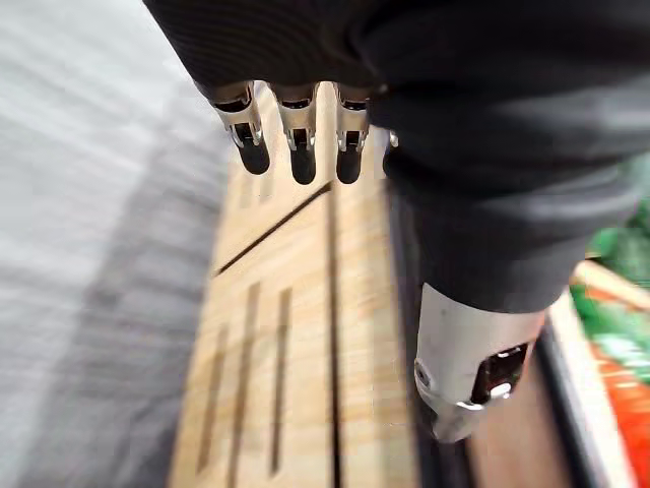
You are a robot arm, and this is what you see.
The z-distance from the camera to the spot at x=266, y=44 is 2.7 inches.
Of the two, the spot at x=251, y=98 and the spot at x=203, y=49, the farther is the spot at x=251, y=98.
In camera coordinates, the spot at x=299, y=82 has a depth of 3.3 inches.
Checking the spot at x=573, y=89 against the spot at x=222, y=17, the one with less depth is the spot at x=573, y=89.
